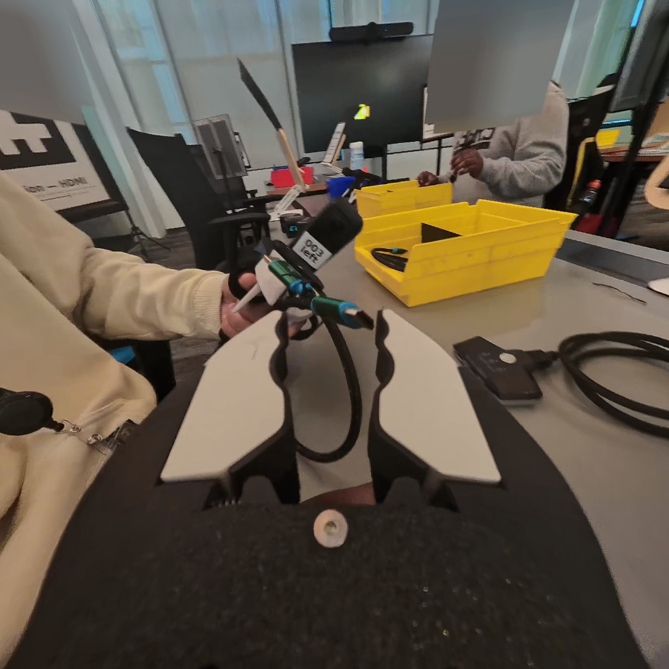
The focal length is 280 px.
What's the distance from my viewpoint to the surface at <335, 53> (mm)? 2992 mm
distance from camera to the surface at <116, 305> (mm)? 378 mm
Find the distance between the surface at <94, 458> and the camera. In mm, please. 225 mm
what is the distance from camera to the HDMI switch at <496, 373> minus the distance to the free plug at <340, 313>
In mm, please. 161 mm
Depth of the grey desk at <599, 481> from the viewer (mm)? 206 mm
How far does the surface at <194, 187> lie from the point of view of this shot (mm)? 1263 mm
For this image, determine the depth of the yellow bin at <463, 253>. In mm, please. 413 mm
Is the surface at <575, 481> more distant from the camera than 100 mm? True or false? True
